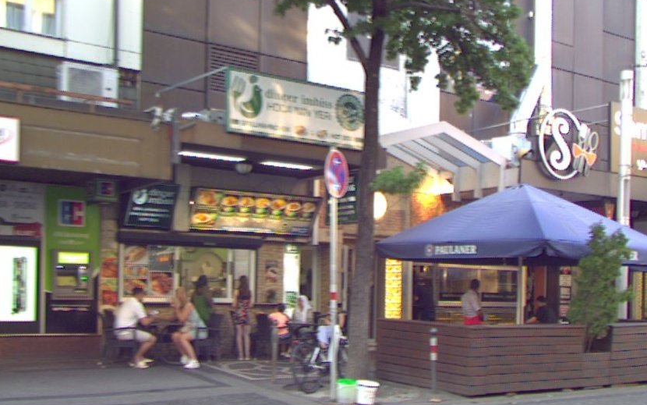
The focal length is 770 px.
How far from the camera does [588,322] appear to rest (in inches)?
499

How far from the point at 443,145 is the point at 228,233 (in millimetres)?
4900

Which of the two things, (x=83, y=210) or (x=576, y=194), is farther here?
(x=576, y=194)

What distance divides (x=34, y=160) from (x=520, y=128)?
11984 mm

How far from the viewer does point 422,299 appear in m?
17.3

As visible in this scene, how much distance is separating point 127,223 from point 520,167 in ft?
26.2

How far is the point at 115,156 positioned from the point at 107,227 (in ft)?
9.14

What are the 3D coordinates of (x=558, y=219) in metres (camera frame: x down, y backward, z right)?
(0.31, -13.38, 3.92)

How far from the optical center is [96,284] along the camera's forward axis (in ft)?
43.0

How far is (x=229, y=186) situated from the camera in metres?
14.2

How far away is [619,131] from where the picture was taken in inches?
668

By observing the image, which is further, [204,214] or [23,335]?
[204,214]

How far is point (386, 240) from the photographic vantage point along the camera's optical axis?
15.0 metres

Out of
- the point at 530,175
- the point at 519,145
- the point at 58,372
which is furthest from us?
the point at 519,145

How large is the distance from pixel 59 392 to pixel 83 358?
294 centimetres

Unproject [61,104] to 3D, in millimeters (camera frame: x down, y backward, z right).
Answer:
(-1323, -10653, -3668)

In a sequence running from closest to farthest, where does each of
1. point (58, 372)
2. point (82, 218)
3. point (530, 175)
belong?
point (58, 372), point (82, 218), point (530, 175)

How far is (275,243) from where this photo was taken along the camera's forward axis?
15677 millimetres

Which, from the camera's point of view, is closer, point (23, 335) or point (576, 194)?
point (23, 335)

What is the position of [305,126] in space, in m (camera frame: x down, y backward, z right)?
(-1.21, -13.00, -0.34)

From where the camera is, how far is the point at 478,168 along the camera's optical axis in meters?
16.9

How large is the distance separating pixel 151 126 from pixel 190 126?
0.65 meters

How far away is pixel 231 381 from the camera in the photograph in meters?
10.9
